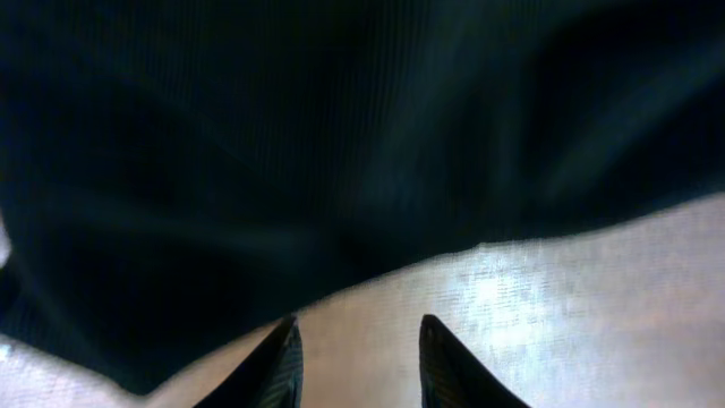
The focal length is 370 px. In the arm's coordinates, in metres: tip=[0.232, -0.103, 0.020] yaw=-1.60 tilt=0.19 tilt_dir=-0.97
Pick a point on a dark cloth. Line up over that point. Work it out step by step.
Dark cloth: at (263, 147)
Going straight down, the gripper lands at: (346, 276)
Error right in the picture ≈ -0.023 m
Error up in the picture ≈ 0.044 m
Picture right, in the arm's axes = (cos(yaw), sin(yaw)) = (cos(-1.60), sin(-1.60)) = (-0.029, -1.000)
Picture up, in the arm's axes = (-sin(yaw), cos(yaw)) = (1.000, -0.029)
Move = error right · picture right + error up · picture up = -0.023 · (-0.029, -1.000) + 0.044 · (1.000, -0.029) = (0.045, 0.022) m
New position = tip + move = (0.232, -0.103) + (0.045, 0.022) = (0.277, -0.081) m
Distance to move = √(0.045² + 0.022²) = 0.050 m
Lined up to begin with (within 0.02 m)? 0.050 ≥ 0.02, so no
